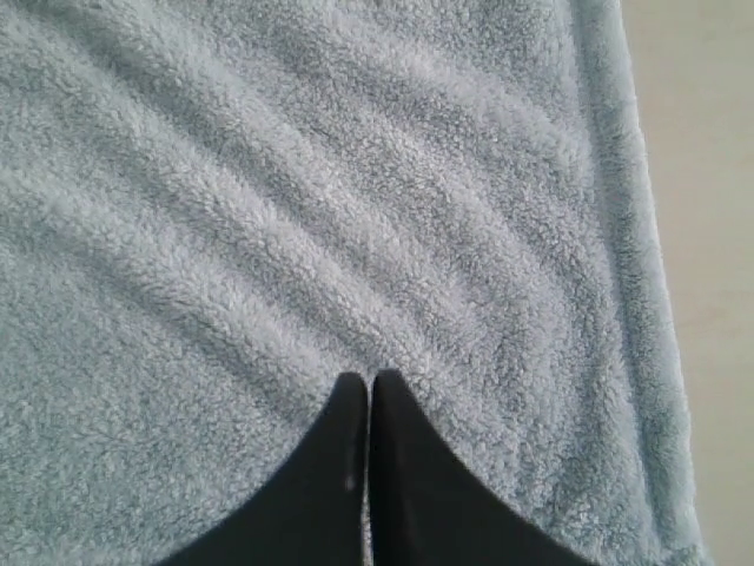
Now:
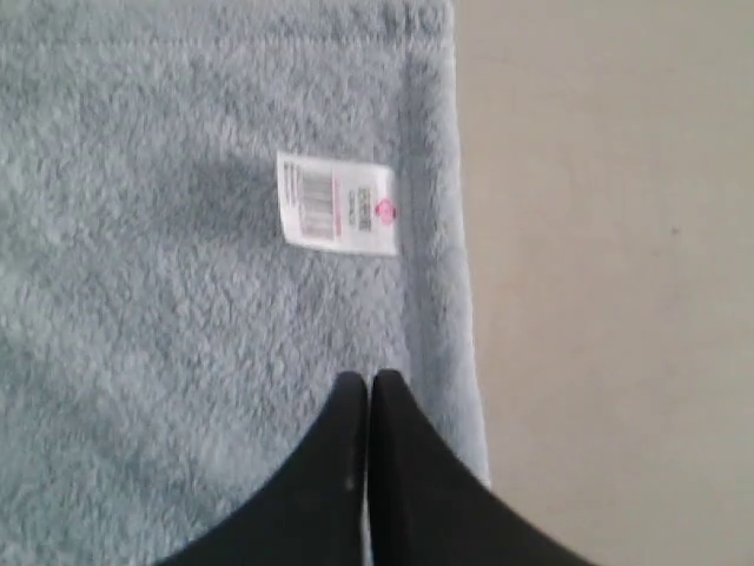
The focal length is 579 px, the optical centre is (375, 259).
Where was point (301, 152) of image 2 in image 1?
out of view
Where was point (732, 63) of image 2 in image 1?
out of view
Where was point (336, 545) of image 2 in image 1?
on the gripper
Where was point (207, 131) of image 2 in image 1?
out of view
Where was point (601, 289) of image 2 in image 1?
out of view
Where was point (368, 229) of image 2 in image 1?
out of view
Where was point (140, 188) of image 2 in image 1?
out of view
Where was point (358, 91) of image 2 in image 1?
out of view
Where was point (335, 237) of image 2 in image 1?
out of view
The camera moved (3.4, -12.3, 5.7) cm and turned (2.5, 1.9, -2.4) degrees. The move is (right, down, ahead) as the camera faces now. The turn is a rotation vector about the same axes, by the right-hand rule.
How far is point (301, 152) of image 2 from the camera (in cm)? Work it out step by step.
Same point in image 1: out of view, so can't triangulate
Estimated depth ≈ 21.1 cm
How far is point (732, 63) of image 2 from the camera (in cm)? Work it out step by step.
Same point in image 1: out of view, so can't triangulate
Estimated depth ≈ 24.0 cm
